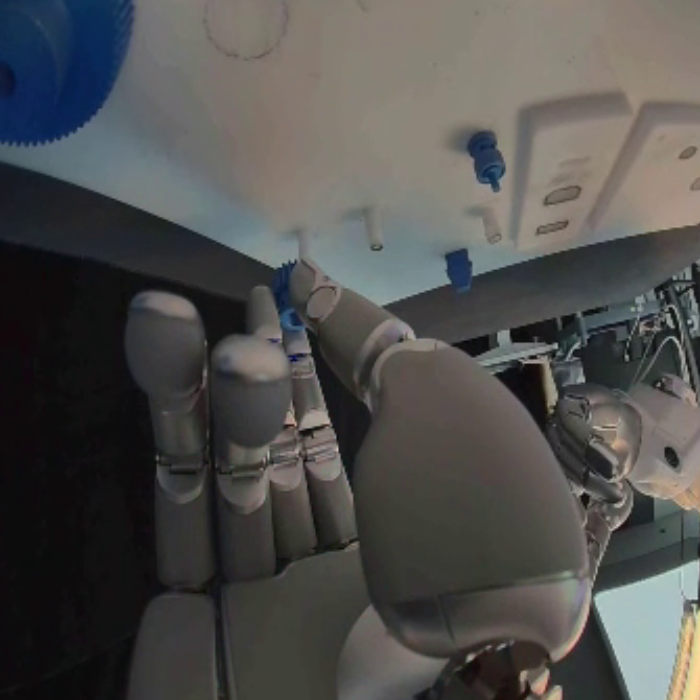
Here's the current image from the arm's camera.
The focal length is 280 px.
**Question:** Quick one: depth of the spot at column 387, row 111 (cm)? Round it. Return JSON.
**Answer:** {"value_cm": 9}

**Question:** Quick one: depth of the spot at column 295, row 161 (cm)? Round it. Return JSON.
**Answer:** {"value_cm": 11}

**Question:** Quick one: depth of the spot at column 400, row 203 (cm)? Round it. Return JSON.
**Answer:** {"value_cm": 15}

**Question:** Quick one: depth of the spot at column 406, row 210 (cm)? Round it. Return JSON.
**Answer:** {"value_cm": 16}

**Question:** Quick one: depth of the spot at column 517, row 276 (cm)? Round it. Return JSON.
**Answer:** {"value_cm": 27}

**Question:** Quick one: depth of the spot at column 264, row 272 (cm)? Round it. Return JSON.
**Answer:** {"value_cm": 21}

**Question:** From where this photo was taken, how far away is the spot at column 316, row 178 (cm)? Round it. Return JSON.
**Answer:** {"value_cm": 12}

